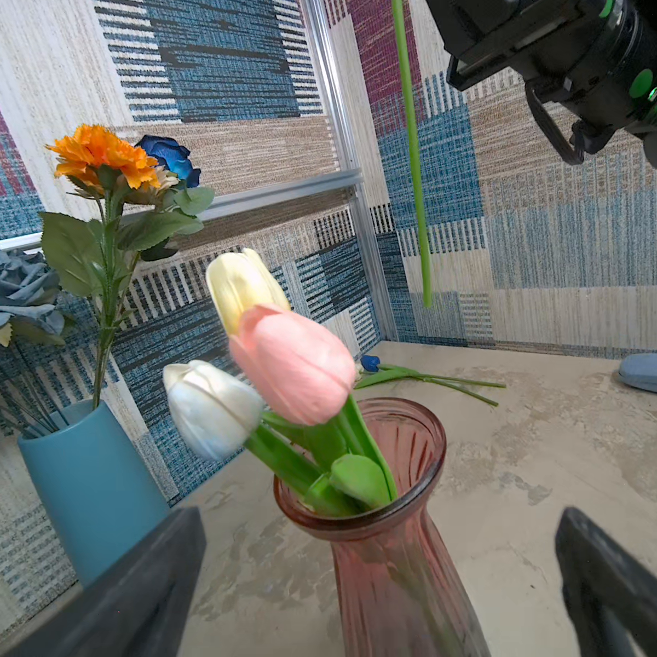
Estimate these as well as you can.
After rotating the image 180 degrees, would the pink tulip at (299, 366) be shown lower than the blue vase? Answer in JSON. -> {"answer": "yes"}
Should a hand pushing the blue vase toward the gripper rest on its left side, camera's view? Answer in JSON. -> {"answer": "yes"}
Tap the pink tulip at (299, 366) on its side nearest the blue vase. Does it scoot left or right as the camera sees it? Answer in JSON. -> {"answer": "right"}
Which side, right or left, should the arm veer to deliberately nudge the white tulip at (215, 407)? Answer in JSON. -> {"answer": "left"}
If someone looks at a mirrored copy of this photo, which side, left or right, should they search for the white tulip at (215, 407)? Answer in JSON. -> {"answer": "right"}
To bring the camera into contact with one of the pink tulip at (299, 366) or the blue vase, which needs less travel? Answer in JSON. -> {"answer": "the pink tulip"}
